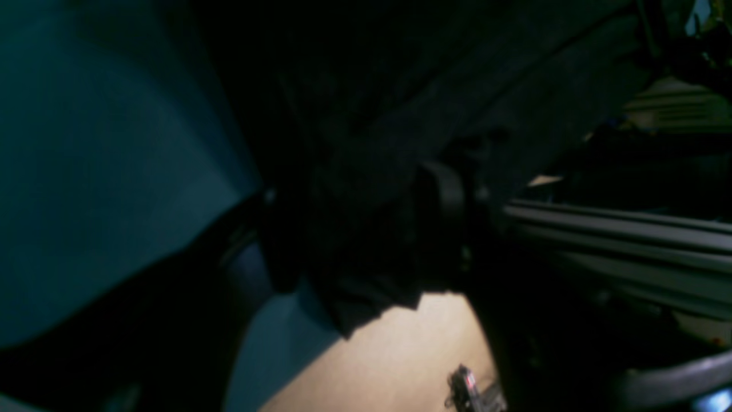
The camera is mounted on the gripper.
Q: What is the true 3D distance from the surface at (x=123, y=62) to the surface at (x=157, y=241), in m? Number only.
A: 0.067
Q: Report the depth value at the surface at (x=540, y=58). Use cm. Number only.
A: 25.2
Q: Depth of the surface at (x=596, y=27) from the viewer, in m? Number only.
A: 0.297
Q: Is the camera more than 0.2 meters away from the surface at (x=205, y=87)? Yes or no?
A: no
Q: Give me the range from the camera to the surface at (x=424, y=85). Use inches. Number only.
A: 7.3
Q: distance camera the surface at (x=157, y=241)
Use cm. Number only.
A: 12.5
